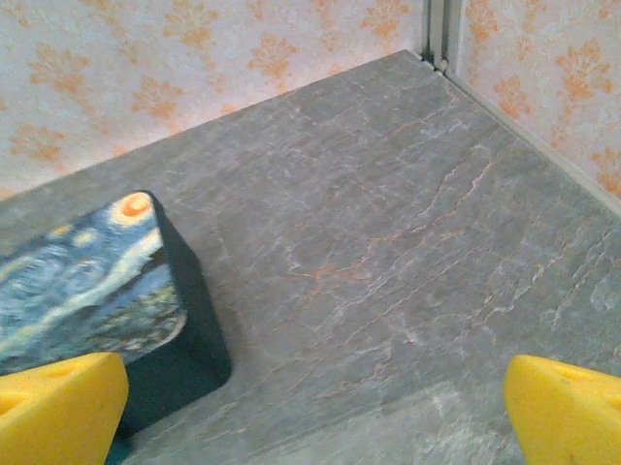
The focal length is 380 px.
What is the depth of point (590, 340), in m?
0.22
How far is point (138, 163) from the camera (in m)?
0.42
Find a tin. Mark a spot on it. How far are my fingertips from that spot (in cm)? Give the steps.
Where the fingertips would meet: pixel (316, 371), depth ≈ 9.3 cm
Tin: pixel (87, 281), depth ≈ 22.1 cm
Ahead = object depth - fingertip depth = 22.1 - 9.3 = 12.8 cm
Right of the fingertips ≈ -13.3 cm
Down from the fingertips ≈ -0.5 cm
Distance = √(ahead² + right² + down²) = √(12.8² + (-13.3)² + (-0.5)²) = 18.5 cm
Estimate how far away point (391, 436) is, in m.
0.21
